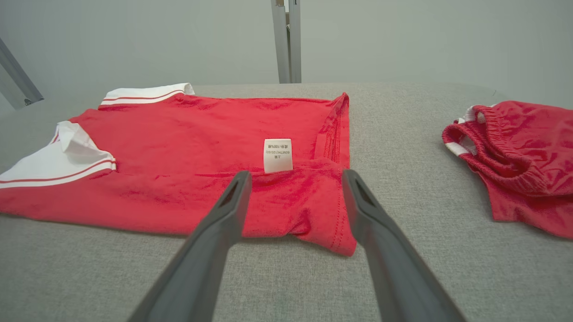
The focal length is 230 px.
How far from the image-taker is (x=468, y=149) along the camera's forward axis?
245 millimetres

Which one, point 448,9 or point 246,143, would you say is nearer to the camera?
point 246,143

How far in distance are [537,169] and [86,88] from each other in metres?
1.21

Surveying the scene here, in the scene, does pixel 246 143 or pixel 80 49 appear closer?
pixel 246 143

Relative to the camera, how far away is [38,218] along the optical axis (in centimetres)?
22.6

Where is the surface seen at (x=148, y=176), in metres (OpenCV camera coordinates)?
(-0.149, 0.017, 0.245)

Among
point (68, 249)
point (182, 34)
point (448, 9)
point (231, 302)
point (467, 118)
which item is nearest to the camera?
point (231, 302)

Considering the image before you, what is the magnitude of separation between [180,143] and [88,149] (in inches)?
4.10

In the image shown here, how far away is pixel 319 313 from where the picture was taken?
0.16 m

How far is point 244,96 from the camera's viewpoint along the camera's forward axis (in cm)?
40.9

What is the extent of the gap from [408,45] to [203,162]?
675 mm

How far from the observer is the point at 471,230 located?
191mm

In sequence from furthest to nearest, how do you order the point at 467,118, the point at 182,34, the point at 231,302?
the point at 182,34 → the point at 467,118 → the point at 231,302

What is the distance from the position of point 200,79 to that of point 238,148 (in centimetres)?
62.5

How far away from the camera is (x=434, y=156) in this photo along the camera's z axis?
0.26m

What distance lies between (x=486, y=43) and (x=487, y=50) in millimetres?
21

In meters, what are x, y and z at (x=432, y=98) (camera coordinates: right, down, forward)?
(0.241, -0.103, 0.368)

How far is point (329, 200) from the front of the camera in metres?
0.19

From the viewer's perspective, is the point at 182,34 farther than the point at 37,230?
Yes

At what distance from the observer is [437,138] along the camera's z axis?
280mm

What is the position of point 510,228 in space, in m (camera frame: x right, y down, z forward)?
(0.194, 0.059, 0.189)

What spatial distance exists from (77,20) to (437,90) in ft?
3.40

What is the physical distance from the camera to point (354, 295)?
0.539 feet
